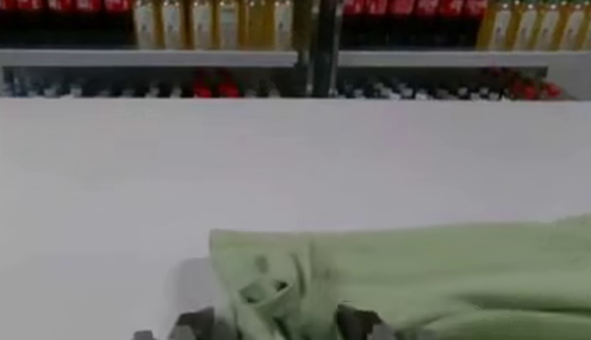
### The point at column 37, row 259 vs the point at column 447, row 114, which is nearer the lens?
point at column 37, row 259

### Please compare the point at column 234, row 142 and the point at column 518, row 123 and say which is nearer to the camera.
point at column 234, row 142

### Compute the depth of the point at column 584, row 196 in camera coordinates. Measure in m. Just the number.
0.421

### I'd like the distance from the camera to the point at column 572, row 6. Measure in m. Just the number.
1.426

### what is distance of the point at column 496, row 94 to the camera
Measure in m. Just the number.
1.546

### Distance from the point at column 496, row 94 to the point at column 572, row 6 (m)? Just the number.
0.294

